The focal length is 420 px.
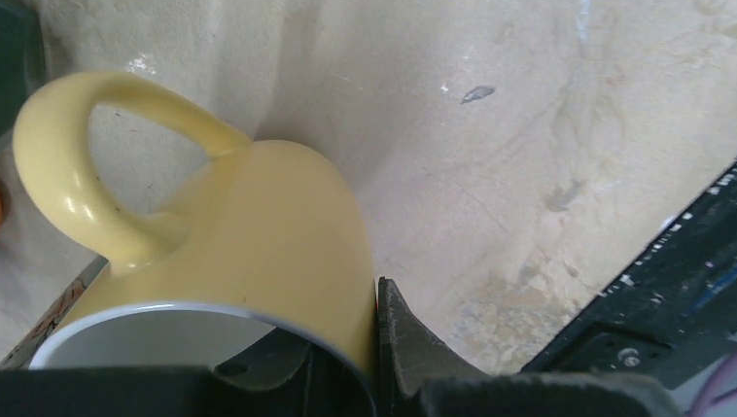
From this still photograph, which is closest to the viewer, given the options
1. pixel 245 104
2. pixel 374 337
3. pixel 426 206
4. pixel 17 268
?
pixel 374 337

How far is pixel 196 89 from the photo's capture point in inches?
7.01

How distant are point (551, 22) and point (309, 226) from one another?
12.5 centimetres

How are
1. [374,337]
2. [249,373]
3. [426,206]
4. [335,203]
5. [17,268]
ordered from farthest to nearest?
1. [17,268]
2. [426,206]
3. [335,203]
4. [374,337]
5. [249,373]

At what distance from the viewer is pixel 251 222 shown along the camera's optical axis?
11.5 centimetres

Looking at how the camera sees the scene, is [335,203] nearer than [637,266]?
Yes

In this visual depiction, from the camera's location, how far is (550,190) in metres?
0.21

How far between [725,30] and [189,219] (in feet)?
0.70

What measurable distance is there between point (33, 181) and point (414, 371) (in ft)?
0.24

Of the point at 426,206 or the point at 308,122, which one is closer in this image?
the point at 308,122

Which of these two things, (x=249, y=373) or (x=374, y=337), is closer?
(x=249, y=373)

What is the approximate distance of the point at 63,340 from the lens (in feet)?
0.29

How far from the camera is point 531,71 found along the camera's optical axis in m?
0.17

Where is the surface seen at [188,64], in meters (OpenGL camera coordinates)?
(-0.073, 0.058, -0.172)

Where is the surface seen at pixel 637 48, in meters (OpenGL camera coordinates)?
(0.112, 0.066, -0.168)

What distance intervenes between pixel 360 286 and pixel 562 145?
0.432ft

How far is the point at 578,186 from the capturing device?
21.0 cm

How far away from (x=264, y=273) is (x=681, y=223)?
234mm

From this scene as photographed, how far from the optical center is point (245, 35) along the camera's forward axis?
16.5cm

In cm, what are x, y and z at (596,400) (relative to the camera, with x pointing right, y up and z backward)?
(1.8, -1.5, -3.1)

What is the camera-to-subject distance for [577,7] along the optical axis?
0.16m

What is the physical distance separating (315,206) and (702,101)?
18.1 cm

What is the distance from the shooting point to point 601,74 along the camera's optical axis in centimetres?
17.5
